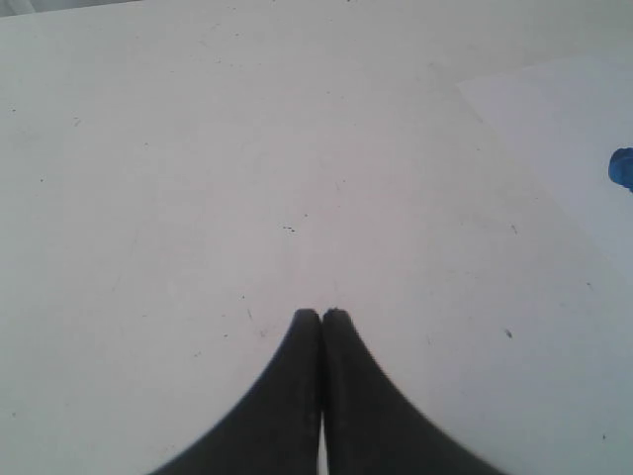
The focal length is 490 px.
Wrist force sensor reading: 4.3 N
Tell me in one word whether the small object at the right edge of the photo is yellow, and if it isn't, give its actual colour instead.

Blue

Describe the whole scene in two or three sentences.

The camera looks down at a pale, mostly bare surface with scattered dark specks and marks. A white sheet lies at the right, with a small blue object on it that is cut off by the edge of the photo. The dark, pointed tip of a gripper reaches in from the bottom.

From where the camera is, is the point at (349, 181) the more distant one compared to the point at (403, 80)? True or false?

False.

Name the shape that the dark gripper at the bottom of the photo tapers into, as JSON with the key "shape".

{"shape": "triangle"}

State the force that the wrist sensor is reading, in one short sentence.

The wrist force sensor reads 4.3 N.

